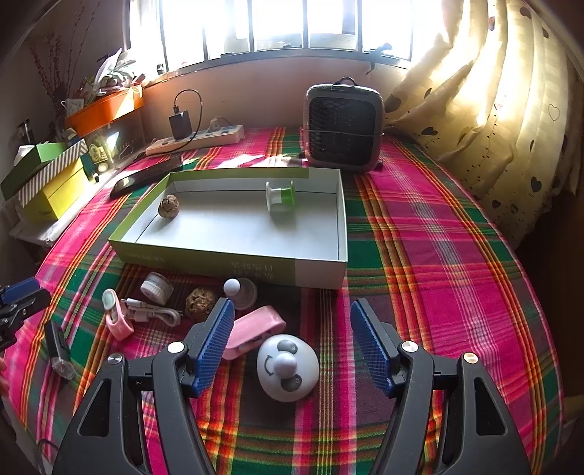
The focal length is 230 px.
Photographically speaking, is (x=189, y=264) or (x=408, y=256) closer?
(x=189, y=264)

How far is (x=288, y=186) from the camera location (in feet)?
0.896

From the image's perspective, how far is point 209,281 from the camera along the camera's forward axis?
18.6 centimetres

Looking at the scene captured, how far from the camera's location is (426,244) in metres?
0.209

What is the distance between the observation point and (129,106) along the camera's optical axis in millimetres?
416

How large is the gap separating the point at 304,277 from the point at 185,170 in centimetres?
32.0

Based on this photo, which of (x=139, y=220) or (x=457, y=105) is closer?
(x=139, y=220)

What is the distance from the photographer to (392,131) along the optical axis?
1.538 feet

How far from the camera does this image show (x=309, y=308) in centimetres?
16.8

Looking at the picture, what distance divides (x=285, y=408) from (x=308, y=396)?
17 millimetres

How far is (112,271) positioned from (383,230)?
308mm

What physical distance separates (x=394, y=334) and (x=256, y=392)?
9.8 cm

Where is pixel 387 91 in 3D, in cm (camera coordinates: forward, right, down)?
(42.9, 24.3, -38.4)

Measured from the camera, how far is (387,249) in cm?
20.6

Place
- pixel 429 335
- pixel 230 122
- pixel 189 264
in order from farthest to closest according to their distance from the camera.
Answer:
pixel 230 122, pixel 189 264, pixel 429 335

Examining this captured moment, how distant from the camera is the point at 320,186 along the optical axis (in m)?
0.266

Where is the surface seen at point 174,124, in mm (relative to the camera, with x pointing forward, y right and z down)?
(423, -273, -284)

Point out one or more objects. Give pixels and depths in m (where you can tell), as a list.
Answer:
- pink clip (117, 316): 0.139 m
- white round face toy (287, 367): 0.113 m
- loose walnut (200, 300): 0.148 m
- white cable (153, 311)
- green spool (280, 196): 0.242 m
- small white jar (157, 287): 0.156 m
